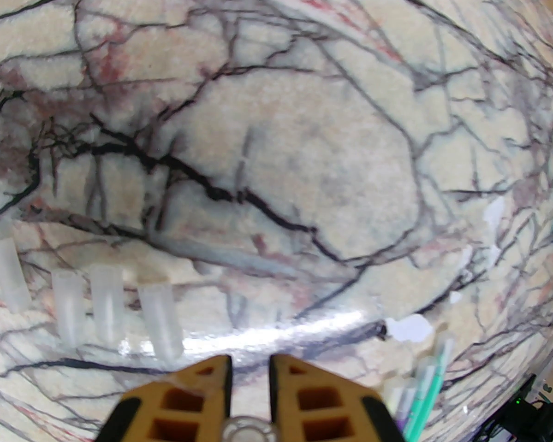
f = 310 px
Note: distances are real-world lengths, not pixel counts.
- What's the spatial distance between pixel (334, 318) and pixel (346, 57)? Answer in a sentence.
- They're about 139 mm apart.
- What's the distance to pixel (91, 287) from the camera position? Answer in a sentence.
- Its depth is about 120 mm.
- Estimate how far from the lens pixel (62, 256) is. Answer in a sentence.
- I'd say 115 mm.
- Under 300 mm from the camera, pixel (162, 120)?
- Yes.
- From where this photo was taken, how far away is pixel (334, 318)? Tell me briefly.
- Approximately 161 mm.
